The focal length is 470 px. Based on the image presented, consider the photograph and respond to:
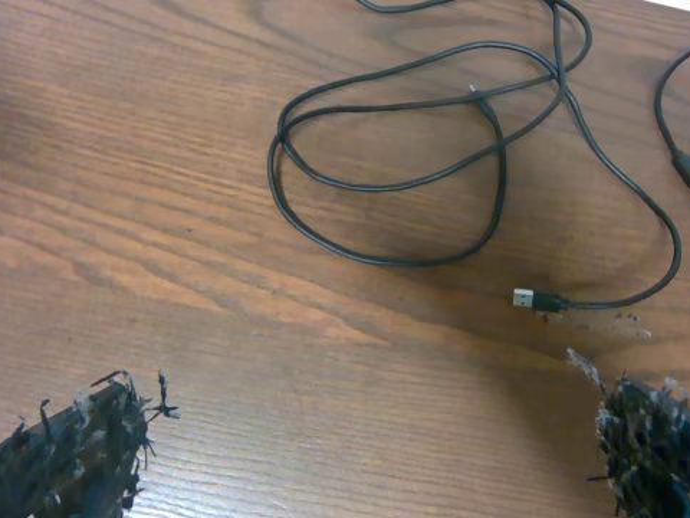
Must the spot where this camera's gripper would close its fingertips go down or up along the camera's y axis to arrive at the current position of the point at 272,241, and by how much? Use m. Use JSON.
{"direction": "up", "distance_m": 0.047}

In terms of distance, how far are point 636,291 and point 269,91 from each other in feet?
1.000

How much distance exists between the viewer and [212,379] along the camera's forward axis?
28.9 cm

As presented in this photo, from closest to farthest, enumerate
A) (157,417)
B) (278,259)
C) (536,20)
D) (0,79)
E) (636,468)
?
1. (636,468)
2. (157,417)
3. (278,259)
4. (0,79)
5. (536,20)

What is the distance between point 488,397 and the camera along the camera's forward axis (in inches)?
11.63

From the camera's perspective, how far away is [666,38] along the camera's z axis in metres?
0.395

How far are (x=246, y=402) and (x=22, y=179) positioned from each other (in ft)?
0.700

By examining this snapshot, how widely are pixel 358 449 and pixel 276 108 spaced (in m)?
0.243

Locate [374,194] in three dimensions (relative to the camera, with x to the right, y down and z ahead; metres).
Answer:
(0.022, -0.046, 0.333)

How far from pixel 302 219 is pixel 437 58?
176 millimetres

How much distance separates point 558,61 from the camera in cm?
37.8

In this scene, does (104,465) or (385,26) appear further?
(385,26)

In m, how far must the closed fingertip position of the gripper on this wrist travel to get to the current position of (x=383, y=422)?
0.205

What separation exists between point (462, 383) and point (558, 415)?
0.066m

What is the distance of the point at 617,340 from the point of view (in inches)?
12.27

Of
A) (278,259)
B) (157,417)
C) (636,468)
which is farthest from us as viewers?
(278,259)

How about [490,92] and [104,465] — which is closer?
[104,465]

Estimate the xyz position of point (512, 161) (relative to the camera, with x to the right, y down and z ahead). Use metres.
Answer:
(0.127, -0.074, 0.349)

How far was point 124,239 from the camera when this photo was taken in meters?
0.311

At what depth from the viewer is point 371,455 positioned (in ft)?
0.923

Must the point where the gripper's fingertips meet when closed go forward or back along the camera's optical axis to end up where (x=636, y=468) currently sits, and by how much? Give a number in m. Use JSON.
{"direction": "back", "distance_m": 0.019}

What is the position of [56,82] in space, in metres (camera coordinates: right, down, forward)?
(-0.208, -0.128, 0.342)

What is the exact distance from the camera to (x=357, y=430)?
285 millimetres

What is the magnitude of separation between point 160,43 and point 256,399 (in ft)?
0.897

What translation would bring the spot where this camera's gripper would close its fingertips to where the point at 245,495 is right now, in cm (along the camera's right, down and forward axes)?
(-6.1, 10.2, 17.6)

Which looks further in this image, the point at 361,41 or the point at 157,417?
the point at 361,41

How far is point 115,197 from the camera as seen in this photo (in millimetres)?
319
